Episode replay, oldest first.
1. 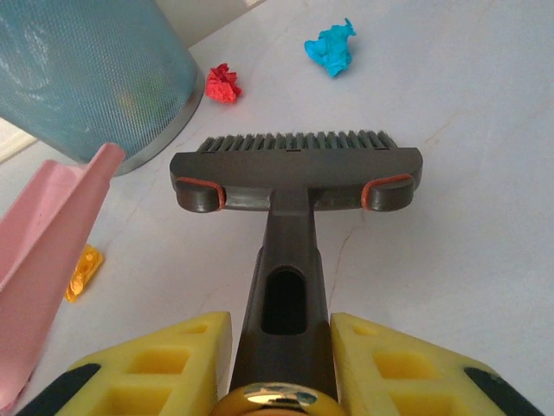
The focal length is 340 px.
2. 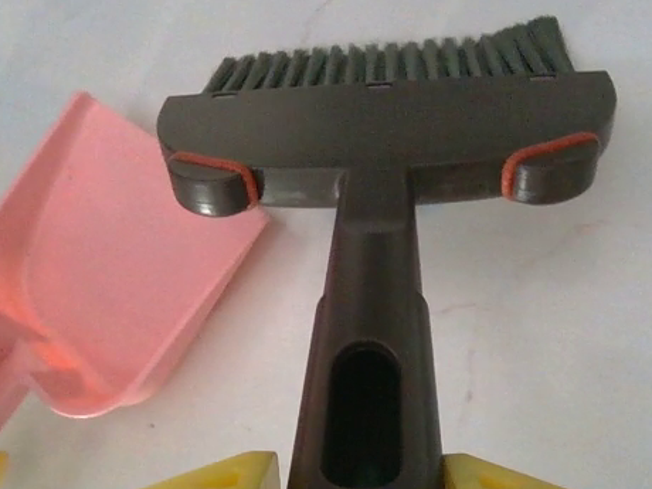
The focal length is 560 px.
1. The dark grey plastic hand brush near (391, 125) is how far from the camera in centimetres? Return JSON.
{"value_cm": 17.0}
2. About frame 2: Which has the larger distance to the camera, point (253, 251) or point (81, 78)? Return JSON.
{"value": "point (81, 78)"}
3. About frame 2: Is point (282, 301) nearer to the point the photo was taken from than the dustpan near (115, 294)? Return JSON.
{"value": true}
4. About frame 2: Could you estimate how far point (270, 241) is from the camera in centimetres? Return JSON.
{"value_cm": 26.5}
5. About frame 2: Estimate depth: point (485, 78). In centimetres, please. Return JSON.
{"value_cm": 18.0}
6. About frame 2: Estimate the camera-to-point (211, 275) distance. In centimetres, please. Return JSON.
{"value_cm": 27.6}
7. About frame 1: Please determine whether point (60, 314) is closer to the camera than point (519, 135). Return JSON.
{"value": false}
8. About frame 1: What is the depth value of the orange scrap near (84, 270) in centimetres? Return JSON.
{"value_cm": 35.1}
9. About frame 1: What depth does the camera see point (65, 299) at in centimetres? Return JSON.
{"value_cm": 36.2}
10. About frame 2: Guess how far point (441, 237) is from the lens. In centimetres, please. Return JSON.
{"value_cm": 22.8}
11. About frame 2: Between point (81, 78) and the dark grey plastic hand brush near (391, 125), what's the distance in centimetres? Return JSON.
{"value_cm": 26.0}
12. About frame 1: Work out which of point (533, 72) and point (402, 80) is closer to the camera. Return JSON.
{"value": "point (533, 72)"}
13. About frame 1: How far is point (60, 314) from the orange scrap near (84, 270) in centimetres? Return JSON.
{"value_cm": 5.3}
